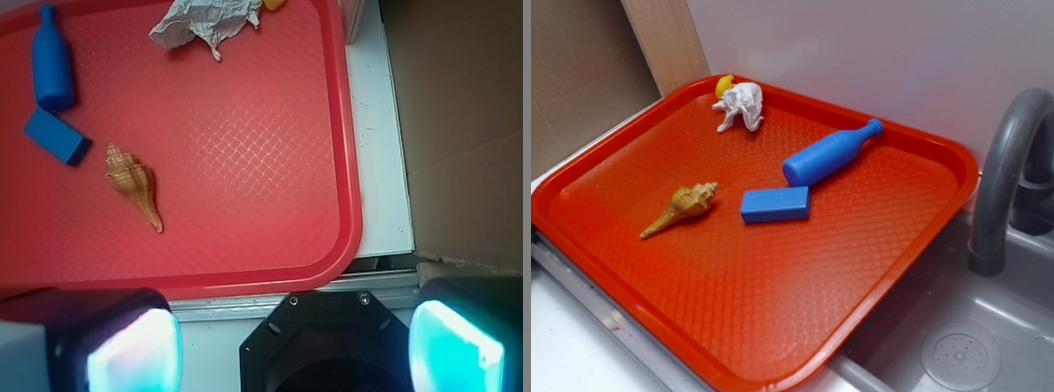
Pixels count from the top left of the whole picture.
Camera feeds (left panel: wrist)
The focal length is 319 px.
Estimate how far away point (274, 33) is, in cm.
30.4
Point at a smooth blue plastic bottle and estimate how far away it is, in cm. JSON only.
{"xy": [51, 60], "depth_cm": 28.5}
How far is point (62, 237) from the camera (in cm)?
28.8
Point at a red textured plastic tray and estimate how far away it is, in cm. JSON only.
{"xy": [263, 190], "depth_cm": 29.2}
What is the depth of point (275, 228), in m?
0.290
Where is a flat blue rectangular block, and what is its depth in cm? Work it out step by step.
Location: (57, 137)
Edges: (46, 151), (66, 124)
Size in the image = √((66 − 46)² + (151 − 124)²) = 34 px
True size ≈ 3.2 cm
Distance from the camera = focal length × true size / size in the image = 319 × 3.2 / 34 = 30.0 cm
